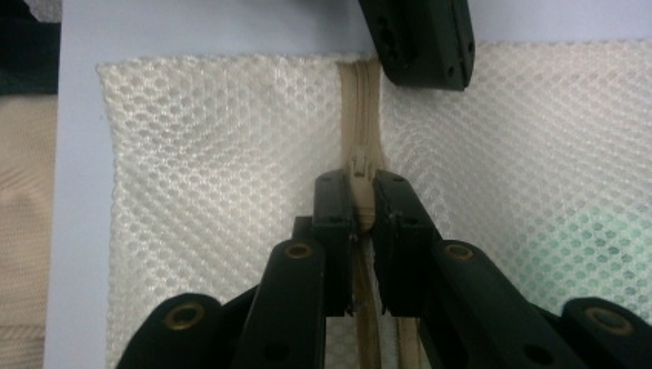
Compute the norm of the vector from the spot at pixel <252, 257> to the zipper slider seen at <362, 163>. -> The distance is about 0.048 m.
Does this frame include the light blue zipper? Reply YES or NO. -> NO
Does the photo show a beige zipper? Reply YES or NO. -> YES
